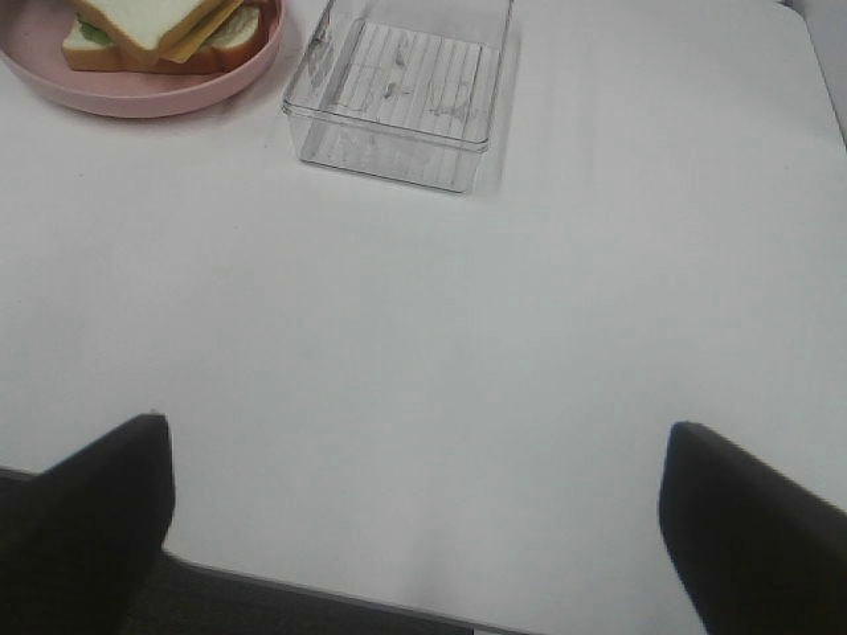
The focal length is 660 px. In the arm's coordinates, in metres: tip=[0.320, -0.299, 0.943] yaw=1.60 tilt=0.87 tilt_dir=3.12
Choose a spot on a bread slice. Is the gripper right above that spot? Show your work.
Bread slice: at (240, 39)
Going straight down, the gripper lands at: (388, 583)
Gap right in the image ≈ -0.111 m
Gap up in the image ≈ 0.361 m
Image right, in the arm's axes = (cos(yaw), sin(yaw)) = (cos(1.60), sin(1.60)) = (-0.029, 1.000)
Image up, in the arm's axes = (-sin(yaw), cos(yaw)) = (-1.000, -0.029)
Move = gap right × image right + gap up × image up = -0.111 × (-0.029, 1.000) + 0.361 × (-1.000, -0.029) = (-0.358, -0.121) m
Goal = tip + move = (0.320, -0.299) + (-0.358, -0.121) = (-0.038, -0.420) m
Distance to move = √((-0.358)² + (-0.121)²) = 0.378 m
Lined up (within 0.02 m)? 0.378 ≥ 0.02, so no
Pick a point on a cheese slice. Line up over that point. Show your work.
Cheese slice: at (189, 45)
Going straight down, the gripper lands at: (388, 583)
Gap right in the image ≈ -0.143 m
Gap up in the image ≈ 0.344 m
Image right, in the arm's axes = (cos(yaw), sin(yaw)) = (cos(1.60), sin(1.60)) = (-0.029, 1.000)
Image up, in the arm's axes = (-sin(yaw), cos(yaw)) = (-1.000, -0.029)
Move = gap right × image right + gap up × image up = -0.143 × (-0.029, 1.000) + 0.344 × (-1.000, -0.029) = (-0.340, -0.153) m
Goal = tip + move = (0.320, -0.299) + (-0.340, -0.153) = (-0.020, -0.452) m
Distance to move = √((-0.340)² + (-0.153)²) = 0.373 m
Lined up before the move (within 0.02 m)? 0.373 ≥ 0.02, so no
